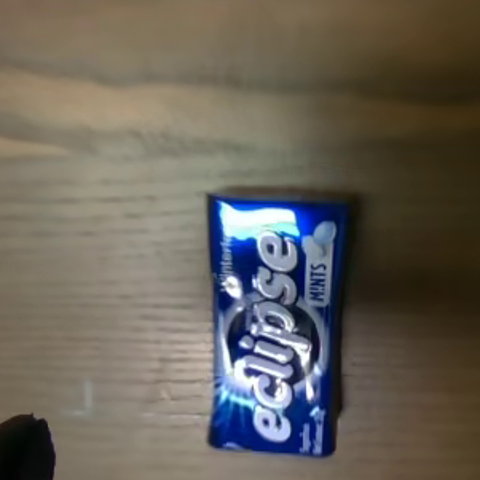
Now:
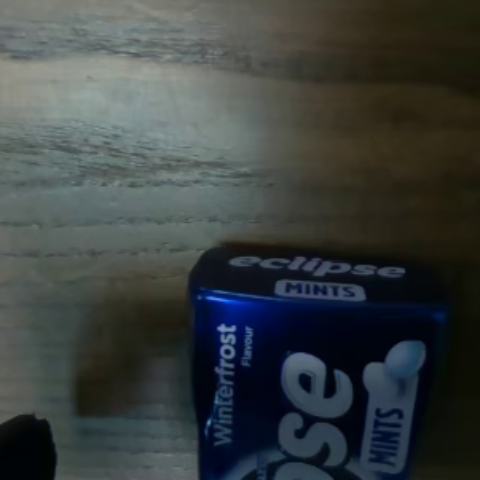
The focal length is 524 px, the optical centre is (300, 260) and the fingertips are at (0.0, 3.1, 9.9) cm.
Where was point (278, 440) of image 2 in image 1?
[257, 287]
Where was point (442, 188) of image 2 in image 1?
[351, 151]
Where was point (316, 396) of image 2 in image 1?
[277, 258]
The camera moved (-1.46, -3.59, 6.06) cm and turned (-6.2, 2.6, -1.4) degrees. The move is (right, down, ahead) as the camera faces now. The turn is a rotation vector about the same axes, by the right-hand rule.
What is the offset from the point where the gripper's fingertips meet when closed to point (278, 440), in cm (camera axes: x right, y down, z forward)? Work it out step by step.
In image 1: (257, 287)
Lens distortion: small
With the camera's turn undone = (257, 287) rotated by (6.2, -2.6, 1.4) degrees = (233, 229)
Parallax in y = 229 - 440 = -211 px
Pixels from centre = 229 - 260 = -31 px
Depth = (focal length * move down - pixels from centre * move ahead) / parallax = (524 * (-3.59) - (-31) * 6.06) / (-211) = (-1881.16 - (-187.86)) / (-211) = -1693.3 / (-211) = 8.0 cm
Right of the camera = (x - centre x) * depth / focal length = (278 - 300) * 8.0 / 524 = -0.3 cm
Down from the camera = (y - centre y) * depth / focal length = (440 - 260) * 8.0 / 524 = 2.7 cm
From the fingertips = (right, down, depth) - fingertips = (-0.3, 2.7, 8.0) - (0.0, 3.1, 9.9) = (-0.3, -0.4, -1.9) cm
Is that point where the fingertips would close? maybe
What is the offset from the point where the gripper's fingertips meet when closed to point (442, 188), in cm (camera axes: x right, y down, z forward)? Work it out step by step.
In image 1: (351, 151)
Lens distortion: small
With the camera's turn undone = (351, 151) rotated by (6.2, -2.6, 1.4) degrees = (332, 92)
Parallax in x = 332 - 442 = -110 px
Pixels from centre = 332 - 300 = 32 px
Depth = (focal length * move right - pixels from centre * move ahead) / parallax = (524 * (-1.46) - 32 * 6.06) / (-110) = (-765.04 - 193.92) / (-110) = -958.96 / (-110) = 8.7 cm
Right of the camera = (x - centre x) * depth / focal length = (442 - 300) * 8.7 / 524 = 2.4 cm
Down from the camera = (y - centre y) * depth / focal length = (188 - 260) * 8.7 / 524 = -1.2 cm
From the fingertips = (right, down, depth) - fingertips = (2.4, -1.2, 8.7) - (0.0, 3.1, 9.9) = (2.4, -4.3, -1.2) cm
Is that point where the fingertips would close? no
